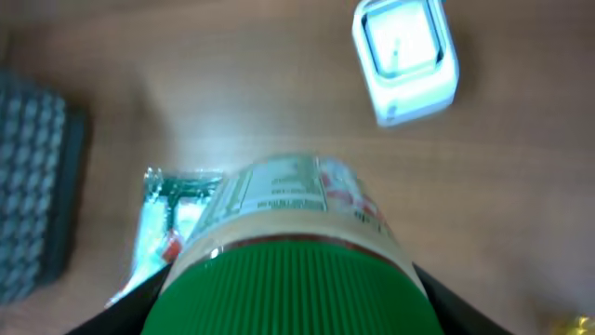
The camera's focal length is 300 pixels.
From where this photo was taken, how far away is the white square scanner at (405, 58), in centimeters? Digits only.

32.1

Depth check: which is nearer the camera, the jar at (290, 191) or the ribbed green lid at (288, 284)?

ribbed green lid

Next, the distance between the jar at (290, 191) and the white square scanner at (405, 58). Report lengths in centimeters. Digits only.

29.4

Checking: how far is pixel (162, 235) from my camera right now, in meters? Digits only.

0.443

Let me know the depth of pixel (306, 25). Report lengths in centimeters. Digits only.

44.8

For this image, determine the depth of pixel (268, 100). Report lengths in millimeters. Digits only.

446

